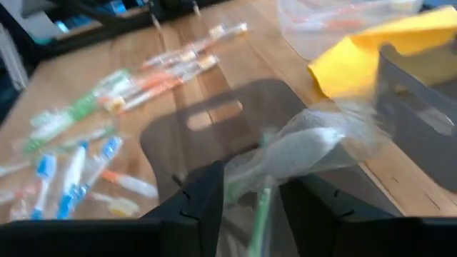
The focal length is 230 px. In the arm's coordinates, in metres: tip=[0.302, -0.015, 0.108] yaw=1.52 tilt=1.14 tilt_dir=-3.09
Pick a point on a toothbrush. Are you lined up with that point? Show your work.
Toothbrush: at (48, 163)
Where the gripper would land, going straight down: (277, 243)
Gap right in the image ≈ -0.246 m
Gap up in the image ≈ 0.092 m
Image right, in the arm's axes = (cos(yaw), sin(yaw)) = (cos(1.52), sin(1.52)) = (0.051, 0.999)
Image up, in the arm's axes = (-sin(yaw), cos(yaw)) = (-0.999, 0.051)
Move = gap right × image right + gap up × image up = -0.246 × (0.051, 0.999) + 0.092 × (-0.999, 0.051) = (-0.104, -0.241) m
New position = tip + move = (0.302, -0.015) + (-0.104, -0.241) = (0.198, -0.256) m
Distance to move = √((-0.104)² + (-0.241)²) = 0.262 m
Lined up (within 0.02 m)? 0.262 ≥ 0.02, so no
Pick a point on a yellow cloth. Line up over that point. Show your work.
Yellow cloth: at (343, 68)
Where the gripper would land, going straight down: (277, 243)
Gap right in the image ≈ 0.113 m
Gap up in the image ≈ 0.198 m
Image right, in the arm's axes = (cos(yaw), sin(yaw)) = (cos(1.52), sin(1.52)) = (0.051, 0.999)
Image up, in the arm's axes = (-sin(yaw), cos(yaw)) = (-0.999, 0.051)
Move = gap right × image right + gap up × image up = 0.113 × (0.051, 0.999) + 0.198 × (-0.999, 0.051) = (-0.192, 0.123) m
New position = tip + move = (0.302, -0.015) + (-0.192, 0.123) = (0.110, 0.108) m
Distance to move = √((-0.192)² + 0.123²) = 0.228 m
Lined up before moving (within 0.02 m)? 0.228 ≥ 0.02, so no
